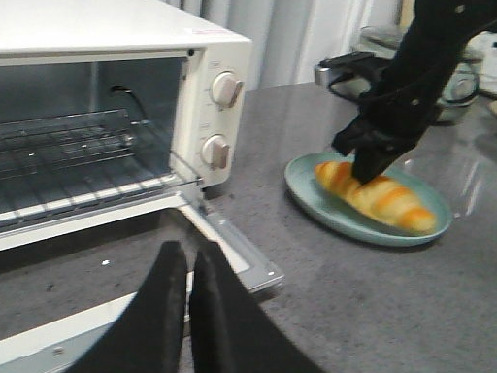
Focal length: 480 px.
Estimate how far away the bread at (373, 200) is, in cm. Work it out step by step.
True size ≈ 5.2 cm
Endpoints: (367, 216), (383, 176)
Size in pixels = √((383 - 367)² + (216 - 176)²) = 43 px
Distance from the camera = focal length · true size / size in pixels = 480 · 5.2 / 43 = 58.0 cm
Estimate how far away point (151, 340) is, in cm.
7.2
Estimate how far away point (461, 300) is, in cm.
48.4
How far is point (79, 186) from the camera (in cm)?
49.8
